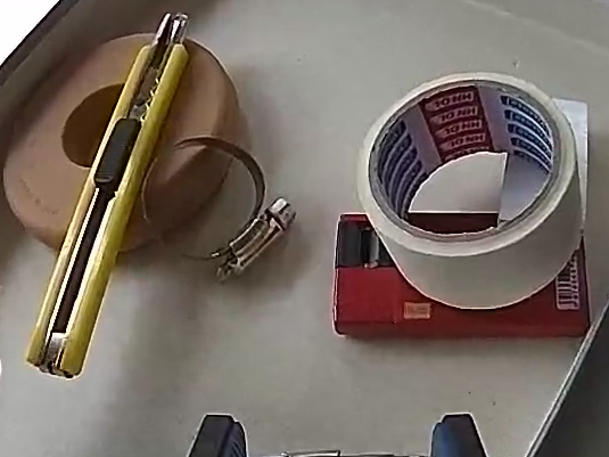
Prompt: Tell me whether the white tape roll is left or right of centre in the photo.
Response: right

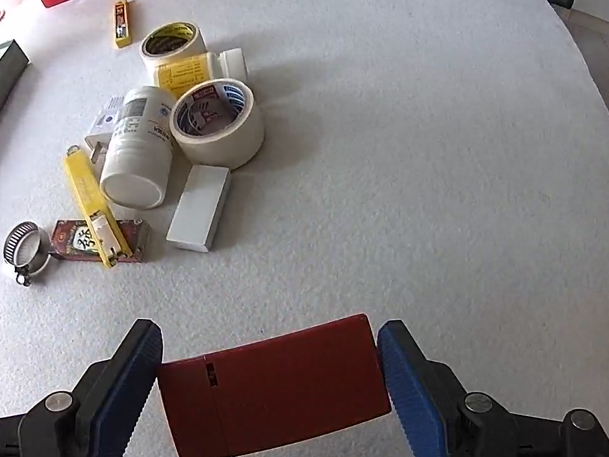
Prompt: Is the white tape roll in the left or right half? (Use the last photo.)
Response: left

